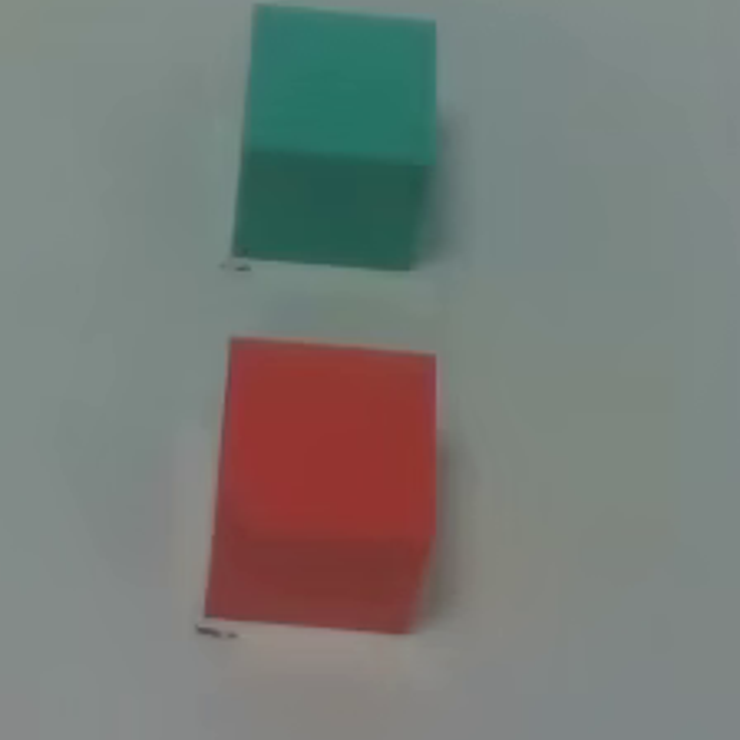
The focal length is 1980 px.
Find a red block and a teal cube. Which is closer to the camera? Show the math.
Red block: pixel (328, 424), depth ≈ 37.2 cm
Teal cube: pixel (335, 170), depth ≈ 41.5 cm
Comparison: 37.2 < 41.5
Closer to the camera: red block
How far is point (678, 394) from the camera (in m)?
0.431
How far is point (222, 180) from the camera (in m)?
0.458
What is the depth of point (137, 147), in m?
0.462
